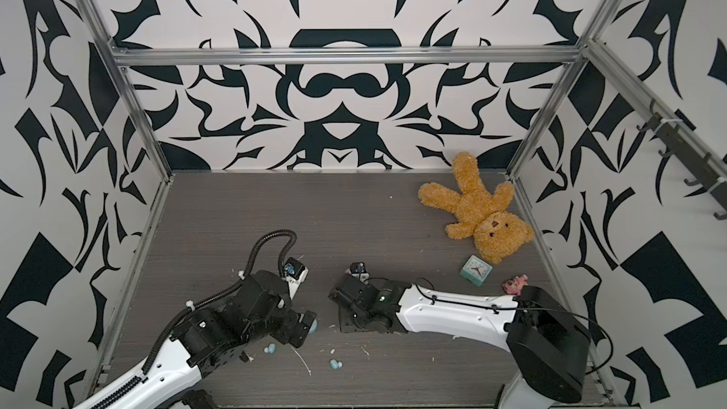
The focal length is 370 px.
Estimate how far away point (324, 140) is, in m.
1.187
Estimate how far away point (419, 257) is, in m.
1.037
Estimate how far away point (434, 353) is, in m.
0.866
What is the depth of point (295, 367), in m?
0.848
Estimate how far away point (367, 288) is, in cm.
68.5
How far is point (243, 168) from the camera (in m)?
1.273
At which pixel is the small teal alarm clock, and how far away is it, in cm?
(475, 268), 99.1 cm
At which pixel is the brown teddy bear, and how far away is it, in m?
(499, 233), 0.981 m
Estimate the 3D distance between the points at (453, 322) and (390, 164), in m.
0.802
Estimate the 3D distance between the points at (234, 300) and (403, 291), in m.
0.276
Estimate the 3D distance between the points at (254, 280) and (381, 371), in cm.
45.1
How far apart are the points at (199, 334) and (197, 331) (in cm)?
0.6
